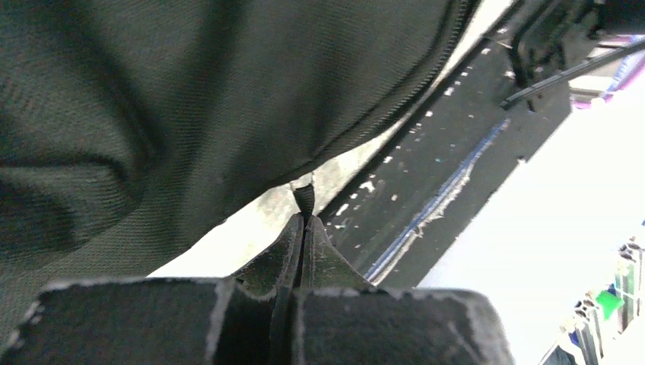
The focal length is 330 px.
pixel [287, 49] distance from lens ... 154 millimetres
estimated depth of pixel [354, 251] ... 225 millimetres
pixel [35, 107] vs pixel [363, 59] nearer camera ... pixel [35, 107]
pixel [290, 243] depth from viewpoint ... 106 millimetres
